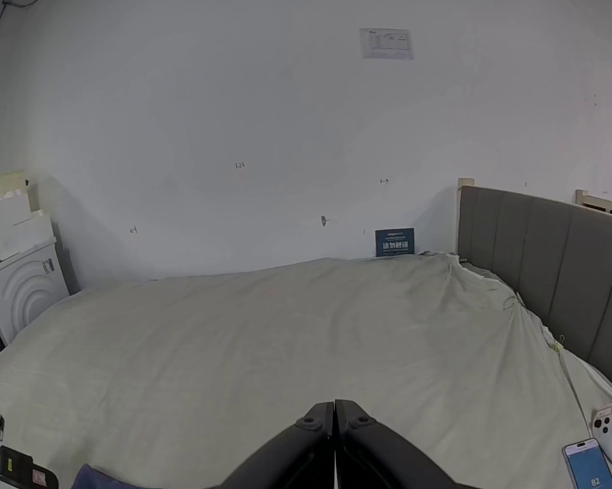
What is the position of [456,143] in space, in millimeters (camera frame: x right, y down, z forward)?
(654, -480, 1063)

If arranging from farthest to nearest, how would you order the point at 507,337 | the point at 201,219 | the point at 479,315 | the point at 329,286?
the point at 201,219, the point at 329,286, the point at 479,315, the point at 507,337

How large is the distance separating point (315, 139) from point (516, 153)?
965 millimetres

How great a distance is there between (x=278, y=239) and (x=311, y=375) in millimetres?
808

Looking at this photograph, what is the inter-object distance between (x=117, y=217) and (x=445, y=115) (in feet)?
5.526

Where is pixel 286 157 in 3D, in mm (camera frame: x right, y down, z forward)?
(-91, -377, 1150)

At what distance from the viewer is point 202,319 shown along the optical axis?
0.770m

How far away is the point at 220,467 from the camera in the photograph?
1.004ft

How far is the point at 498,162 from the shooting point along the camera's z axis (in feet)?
3.461

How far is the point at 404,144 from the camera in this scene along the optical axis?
109.3cm

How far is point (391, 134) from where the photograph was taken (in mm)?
1088

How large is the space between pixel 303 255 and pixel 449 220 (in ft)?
2.288

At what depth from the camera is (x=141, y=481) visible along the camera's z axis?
26.8cm

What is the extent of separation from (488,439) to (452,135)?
1177 mm

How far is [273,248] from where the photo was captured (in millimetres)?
1248

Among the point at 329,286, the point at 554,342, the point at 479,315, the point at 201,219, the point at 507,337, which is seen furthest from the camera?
the point at 201,219

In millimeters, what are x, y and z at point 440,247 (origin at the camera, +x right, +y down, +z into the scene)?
(627, 1, 1181)

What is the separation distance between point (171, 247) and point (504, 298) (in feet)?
4.587

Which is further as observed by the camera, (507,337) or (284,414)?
(507,337)

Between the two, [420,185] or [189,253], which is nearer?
[420,185]

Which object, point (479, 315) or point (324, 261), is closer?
point (479, 315)

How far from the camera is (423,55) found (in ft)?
3.204

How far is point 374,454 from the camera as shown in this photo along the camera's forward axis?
0.192ft
